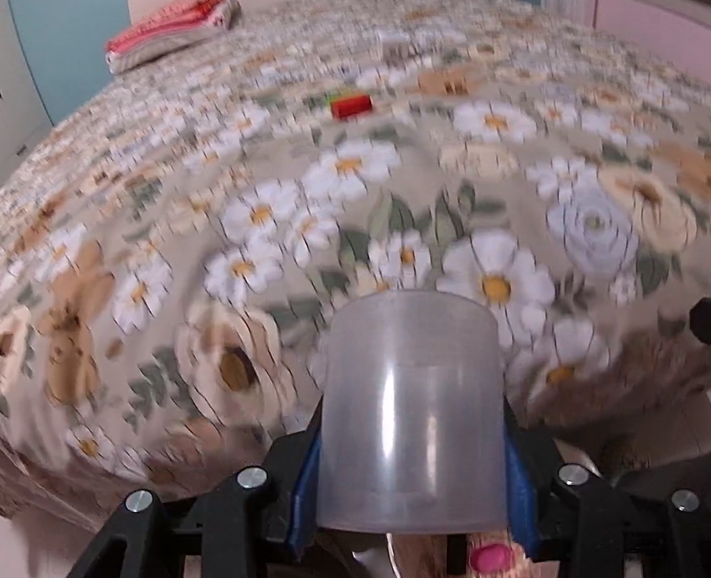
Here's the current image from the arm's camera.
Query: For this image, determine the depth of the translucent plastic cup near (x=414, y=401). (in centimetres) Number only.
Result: 8.5
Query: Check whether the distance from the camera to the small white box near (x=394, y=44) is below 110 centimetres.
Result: yes
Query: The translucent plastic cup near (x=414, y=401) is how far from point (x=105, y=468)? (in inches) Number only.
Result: 11.7
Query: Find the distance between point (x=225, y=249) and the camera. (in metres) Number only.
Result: 0.278
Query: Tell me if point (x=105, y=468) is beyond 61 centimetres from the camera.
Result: no
